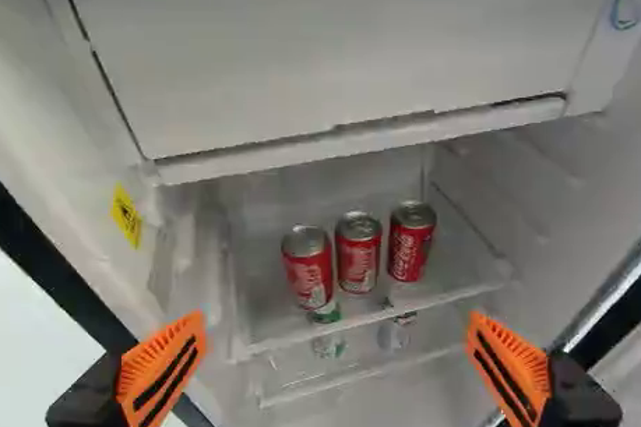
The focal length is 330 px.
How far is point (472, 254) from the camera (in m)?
0.54
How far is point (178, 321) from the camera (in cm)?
16.0
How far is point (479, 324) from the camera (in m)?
0.17
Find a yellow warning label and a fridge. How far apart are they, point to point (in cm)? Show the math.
Yellow warning label: pixel (124, 214), depth ≈ 19.6 cm
Fridge: pixel (147, 85), depth ≈ 18.8 cm
Offset across the image ≈ 7.4 cm
Depth offset = 19.6 - 18.8 = 0.8 cm
Straight-line distance = sqrt(offset across the image^2 + depth offset^2) = sqrt(7.4^2 + 0.8^2) = 7.4 cm
